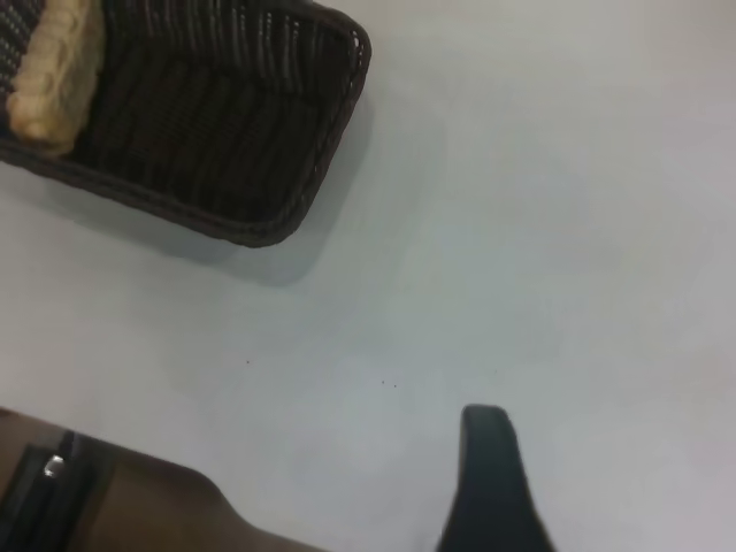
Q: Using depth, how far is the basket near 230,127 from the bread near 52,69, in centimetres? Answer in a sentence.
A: It comes to 14.1 centimeters.
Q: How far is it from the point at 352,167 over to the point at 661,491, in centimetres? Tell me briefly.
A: Just about 35.0 centimeters.
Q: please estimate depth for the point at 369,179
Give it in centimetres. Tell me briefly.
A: 59.6 centimeters, roughly.
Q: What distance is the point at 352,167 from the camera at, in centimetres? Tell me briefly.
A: Roughly 60.0 centimeters from the viewpoint.
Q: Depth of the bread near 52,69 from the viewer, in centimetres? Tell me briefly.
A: About 52.4 centimeters.
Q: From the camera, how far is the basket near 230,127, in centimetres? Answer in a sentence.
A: I'd estimate 59.8 centimeters.
